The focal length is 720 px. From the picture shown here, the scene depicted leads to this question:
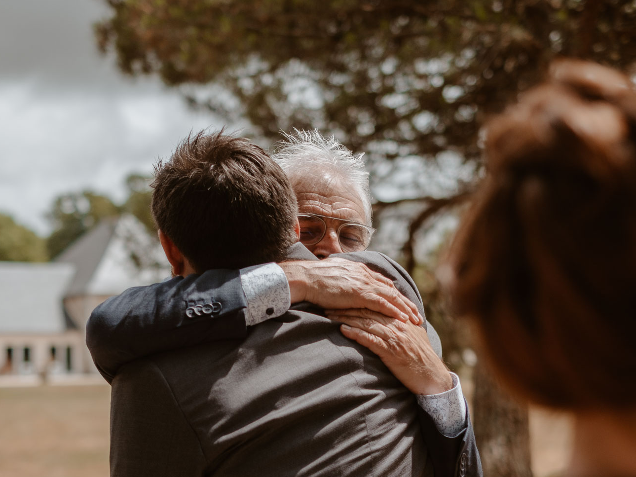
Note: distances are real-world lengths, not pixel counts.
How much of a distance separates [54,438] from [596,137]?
2058 centimetres

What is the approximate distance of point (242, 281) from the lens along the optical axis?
1614 mm

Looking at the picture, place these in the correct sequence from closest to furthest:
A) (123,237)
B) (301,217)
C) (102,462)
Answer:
(301,217) → (123,237) → (102,462)

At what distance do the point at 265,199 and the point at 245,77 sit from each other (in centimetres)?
689

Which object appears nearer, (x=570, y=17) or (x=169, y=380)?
(x=169, y=380)

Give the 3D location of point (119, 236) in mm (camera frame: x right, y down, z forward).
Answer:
(-3152, -39, 11383)

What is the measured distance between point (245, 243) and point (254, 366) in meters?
0.29

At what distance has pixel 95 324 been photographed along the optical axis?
63.1 inches

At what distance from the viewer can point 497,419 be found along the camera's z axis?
7677 mm

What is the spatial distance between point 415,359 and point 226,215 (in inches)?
22.8

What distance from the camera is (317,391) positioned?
1.62m

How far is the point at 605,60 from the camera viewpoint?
21.4ft

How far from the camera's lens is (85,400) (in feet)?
98.8

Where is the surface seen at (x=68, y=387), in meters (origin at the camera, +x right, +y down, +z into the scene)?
(-13.37, 8.01, 38.00)

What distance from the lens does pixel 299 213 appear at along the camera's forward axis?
7.66 feet

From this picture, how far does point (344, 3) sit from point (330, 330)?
5.87m

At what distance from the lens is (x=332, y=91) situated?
8.17 meters

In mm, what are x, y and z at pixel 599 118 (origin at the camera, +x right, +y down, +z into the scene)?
(283, -121, 749)

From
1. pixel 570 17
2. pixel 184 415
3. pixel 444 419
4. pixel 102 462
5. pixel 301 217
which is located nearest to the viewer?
pixel 184 415

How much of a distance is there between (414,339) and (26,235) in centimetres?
7604

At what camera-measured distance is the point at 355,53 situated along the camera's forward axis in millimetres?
7885

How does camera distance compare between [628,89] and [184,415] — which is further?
[184,415]

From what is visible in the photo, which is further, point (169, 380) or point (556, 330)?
point (169, 380)
